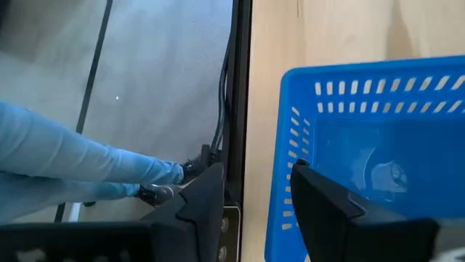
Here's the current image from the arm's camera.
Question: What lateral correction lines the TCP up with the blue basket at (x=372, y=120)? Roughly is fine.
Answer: Right 9 cm.

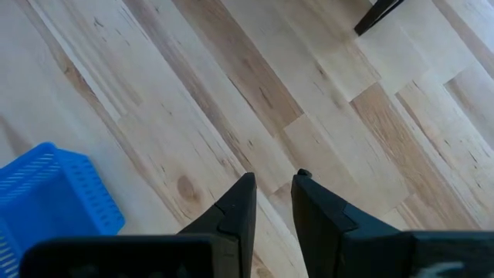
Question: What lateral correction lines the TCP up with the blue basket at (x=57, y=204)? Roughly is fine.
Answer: Left 23 cm.

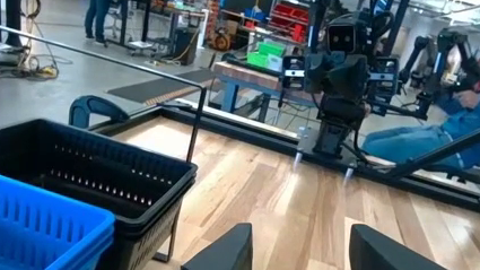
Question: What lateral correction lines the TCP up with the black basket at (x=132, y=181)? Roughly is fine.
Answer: Left 14 cm.

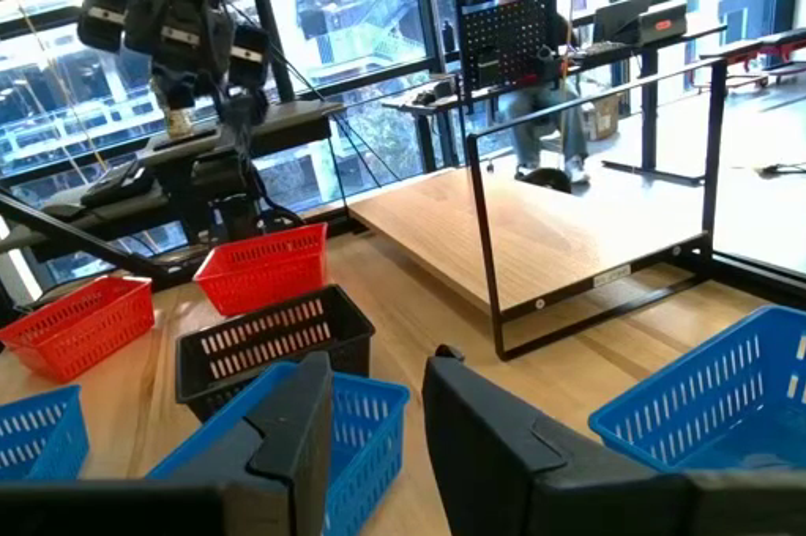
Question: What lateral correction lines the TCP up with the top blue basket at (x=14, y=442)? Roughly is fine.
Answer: Left 27 cm.

